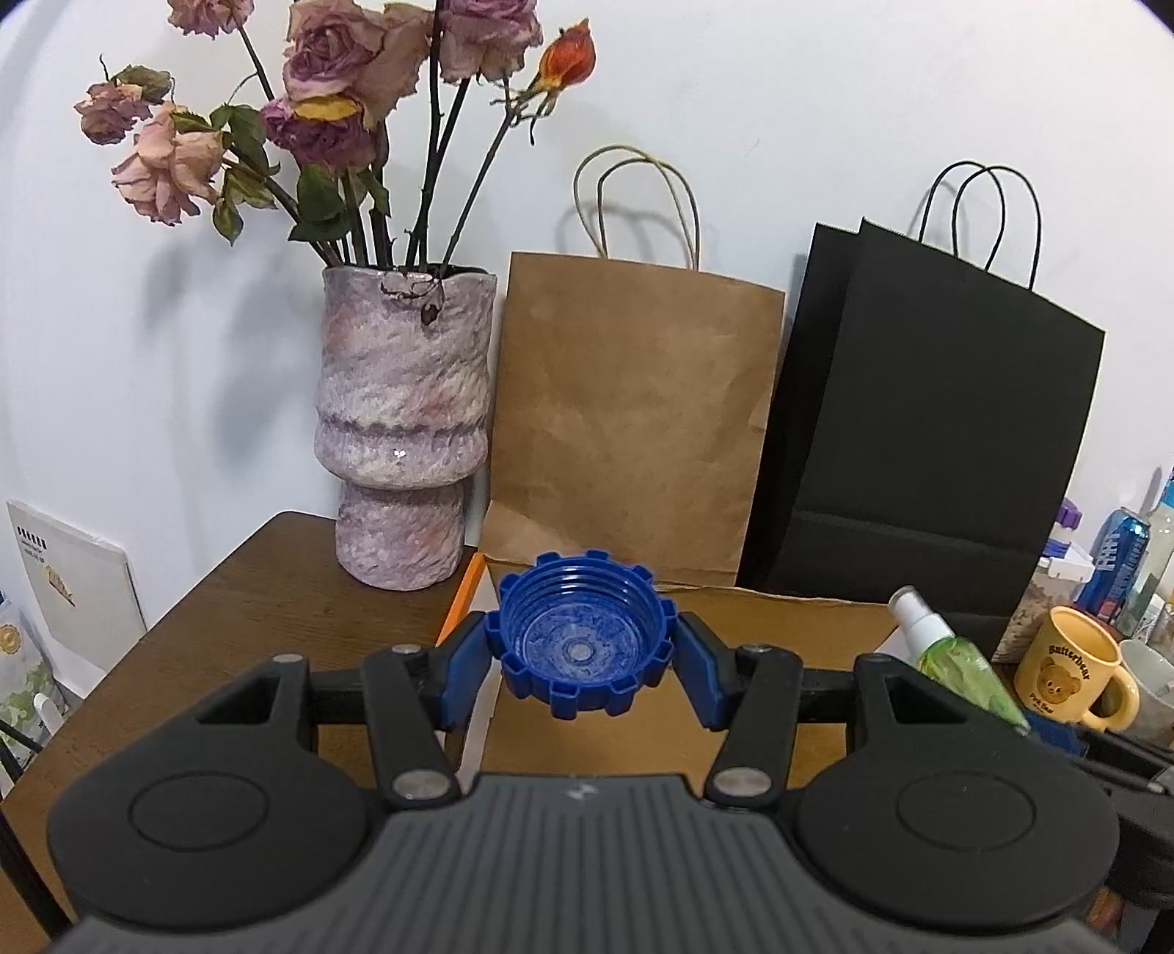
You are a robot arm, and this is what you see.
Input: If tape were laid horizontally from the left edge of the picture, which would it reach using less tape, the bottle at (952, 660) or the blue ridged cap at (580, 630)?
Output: the blue ridged cap
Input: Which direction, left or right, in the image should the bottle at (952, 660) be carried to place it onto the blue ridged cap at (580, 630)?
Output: left
